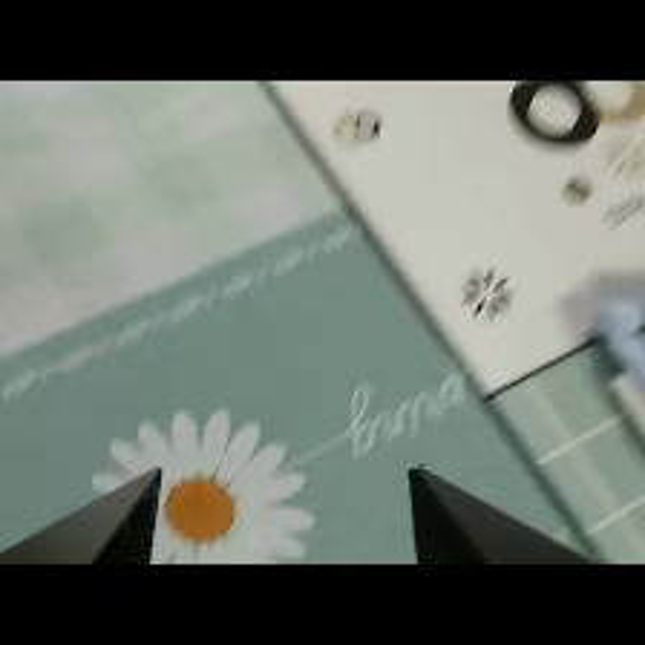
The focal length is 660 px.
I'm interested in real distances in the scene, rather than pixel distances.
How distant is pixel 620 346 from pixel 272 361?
0.228 m

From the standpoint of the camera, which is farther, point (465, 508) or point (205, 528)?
point (205, 528)

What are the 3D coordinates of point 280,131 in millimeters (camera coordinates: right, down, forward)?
(0, -158, 457)

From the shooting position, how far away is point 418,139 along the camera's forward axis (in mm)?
469

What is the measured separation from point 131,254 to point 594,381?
12.54 inches

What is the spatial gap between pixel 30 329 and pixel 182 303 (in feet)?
0.313

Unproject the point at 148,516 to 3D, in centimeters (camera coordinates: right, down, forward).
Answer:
(-3.6, 4.3, 18.0)

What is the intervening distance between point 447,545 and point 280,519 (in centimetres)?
23.8

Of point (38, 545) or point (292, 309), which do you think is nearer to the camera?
point (38, 545)

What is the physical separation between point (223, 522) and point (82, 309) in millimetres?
160

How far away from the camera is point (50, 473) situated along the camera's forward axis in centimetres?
38.4

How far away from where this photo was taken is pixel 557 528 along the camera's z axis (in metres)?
0.413

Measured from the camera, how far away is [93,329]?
1.358ft

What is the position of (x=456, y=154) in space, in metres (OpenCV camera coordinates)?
(0.126, -0.146, 0.471)

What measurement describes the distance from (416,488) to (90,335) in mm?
279

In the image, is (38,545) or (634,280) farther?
(634,280)

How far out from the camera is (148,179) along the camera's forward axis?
1.440ft

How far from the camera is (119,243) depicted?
0.430 metres

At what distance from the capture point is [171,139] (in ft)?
1.465

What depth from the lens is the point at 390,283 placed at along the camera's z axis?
441 millimetres

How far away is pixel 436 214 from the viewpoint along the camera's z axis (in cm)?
45.8
